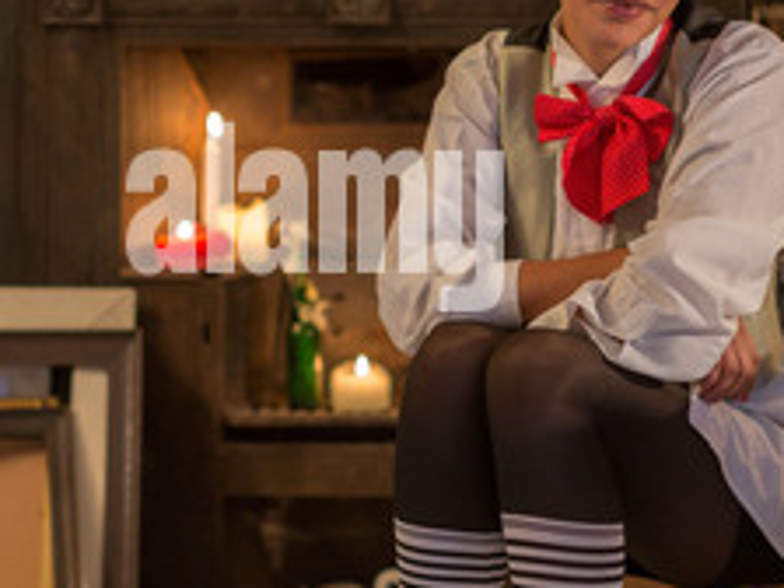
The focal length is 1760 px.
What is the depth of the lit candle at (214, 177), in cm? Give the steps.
Opposite edges: (215, 110), (213, 229)
Actual size ≈ 22.5 cm
Size in the image = sqrt((215 - 213)^2 + (229 - 110)^2) = 119 px
Distance from the camera = focal length * actual size / size in the image = 1760 * 22.5 / 119 = 332.8 cm
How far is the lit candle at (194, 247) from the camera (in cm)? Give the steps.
Opposite edges: (155, 247), (233, 247)
Actual size ≈ 14.4 cm
Size in the image = 233 - 155 = 78 px
Distance from the camera = focal length * actual size / size in the image = 1760 * 14.4 / 78 = 324.9 cm
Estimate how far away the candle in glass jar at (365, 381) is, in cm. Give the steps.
Opposite edges: (329, 384), (392, 384)
Actual size ≈ 11.7 cm
Size in the image = 392 - 329 = 63 px
Distance from the camera = focal length * actual size / size in the image = 1760 * 11.7 / 63 = 326.9 cm
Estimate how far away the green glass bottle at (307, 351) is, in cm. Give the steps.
Opposite edges: (306, 276), (305, 411)
Actual size ≈ 25.7 cm
Size in the image = sqrt((306 - 305)^2 + (411 - 276)^2) = 135 px
Distance from the camera = focal length * actual size / size in the image = 1760 * 25.7 / 135 = 335.1 cm
